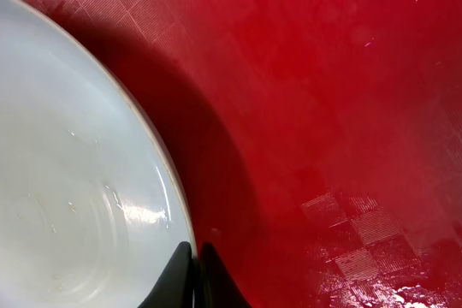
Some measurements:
* **fingers to the white plate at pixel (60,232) forward along the tool axis (centimetres):** 2.7
* **required lateral move for the white plate:** left
